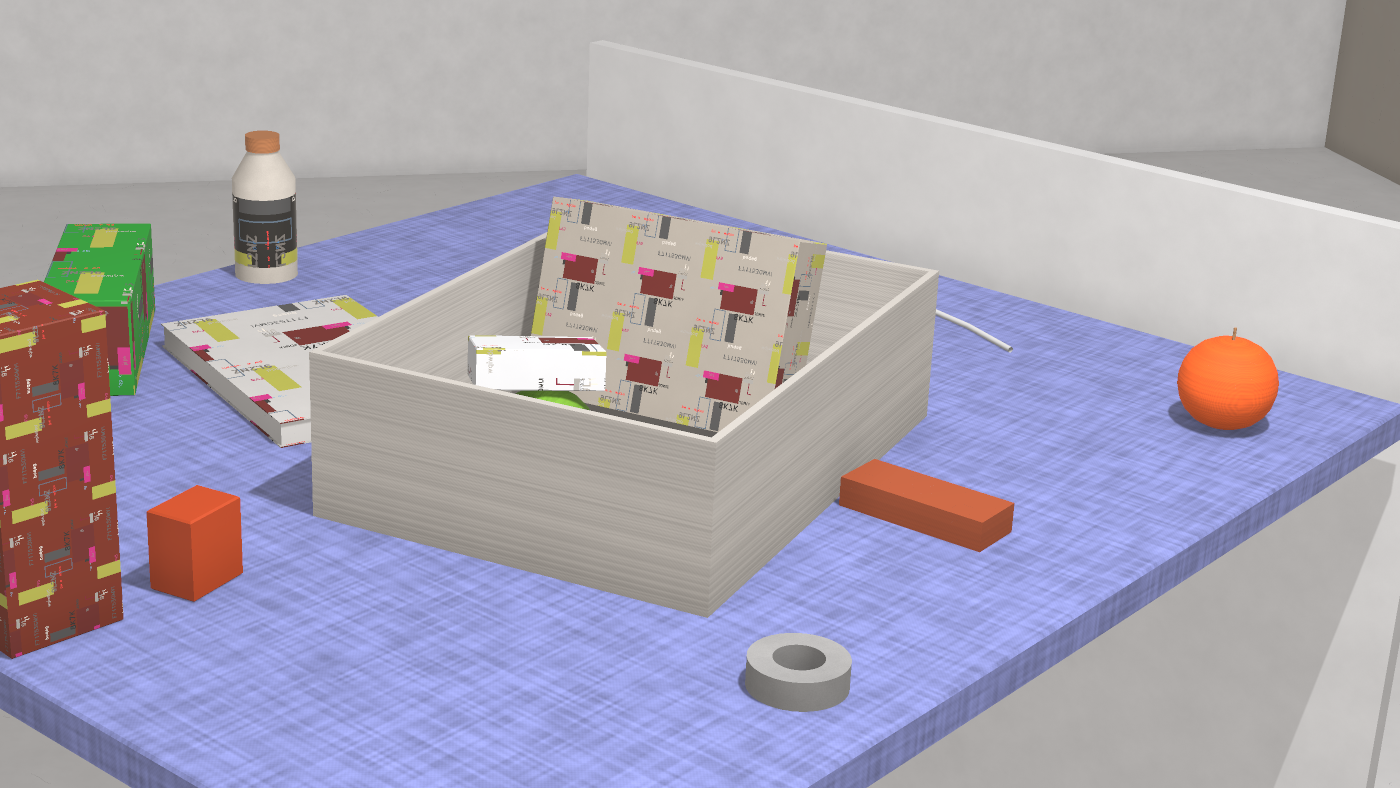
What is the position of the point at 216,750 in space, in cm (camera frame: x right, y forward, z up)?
(-26.7, 121.0, -19.7)

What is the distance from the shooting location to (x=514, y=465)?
1.412 meters

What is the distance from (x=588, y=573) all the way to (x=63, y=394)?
0.350 m

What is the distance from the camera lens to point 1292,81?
5.161 m

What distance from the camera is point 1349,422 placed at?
5.731 feet

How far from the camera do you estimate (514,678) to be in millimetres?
1300

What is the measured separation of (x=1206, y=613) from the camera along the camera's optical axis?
78.58 inches

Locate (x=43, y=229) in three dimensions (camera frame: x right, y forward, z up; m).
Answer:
(-1.268, 4.228, 0.318)

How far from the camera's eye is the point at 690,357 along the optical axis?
1627 mm

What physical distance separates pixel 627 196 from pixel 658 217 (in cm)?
63.0

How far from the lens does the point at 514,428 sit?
1.403 m

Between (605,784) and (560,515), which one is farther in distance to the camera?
(560,515)

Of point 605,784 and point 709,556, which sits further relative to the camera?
point 709,556

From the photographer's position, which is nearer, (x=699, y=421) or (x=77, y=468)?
(x=77, y=468)

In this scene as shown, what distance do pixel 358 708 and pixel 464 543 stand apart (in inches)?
8.33

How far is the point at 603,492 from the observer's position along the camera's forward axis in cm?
138.8

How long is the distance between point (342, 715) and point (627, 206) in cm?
105.1
